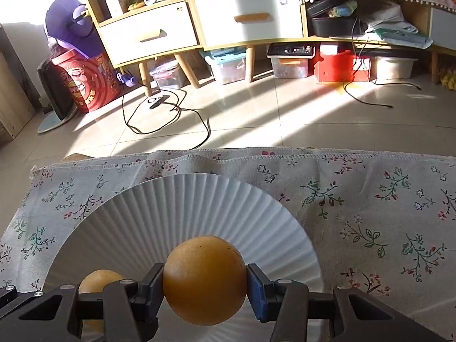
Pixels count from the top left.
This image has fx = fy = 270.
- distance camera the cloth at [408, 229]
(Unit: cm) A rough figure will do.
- Approximately 14 centimetres
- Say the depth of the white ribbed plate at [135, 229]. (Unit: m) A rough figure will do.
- Approximately 0.17 metres
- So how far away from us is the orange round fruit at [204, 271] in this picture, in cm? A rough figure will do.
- Approximately 10 centimetres
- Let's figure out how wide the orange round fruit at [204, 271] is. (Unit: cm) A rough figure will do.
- Approximately 3 centimetres
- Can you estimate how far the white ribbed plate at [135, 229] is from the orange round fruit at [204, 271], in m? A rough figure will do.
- Approximately 0.09 metres
